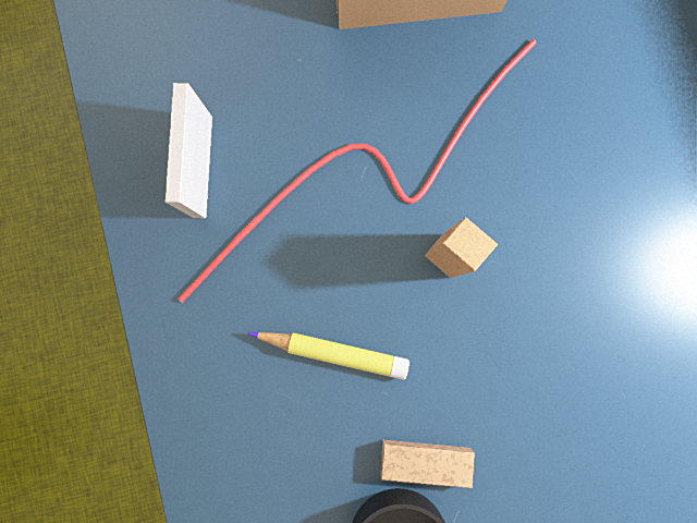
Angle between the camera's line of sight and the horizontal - 85°
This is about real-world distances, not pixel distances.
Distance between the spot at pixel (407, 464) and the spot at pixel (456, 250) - 198 mm
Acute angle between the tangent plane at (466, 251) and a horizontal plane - 0°
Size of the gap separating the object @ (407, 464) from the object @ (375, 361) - 56 mm
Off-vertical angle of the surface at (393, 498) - 1°
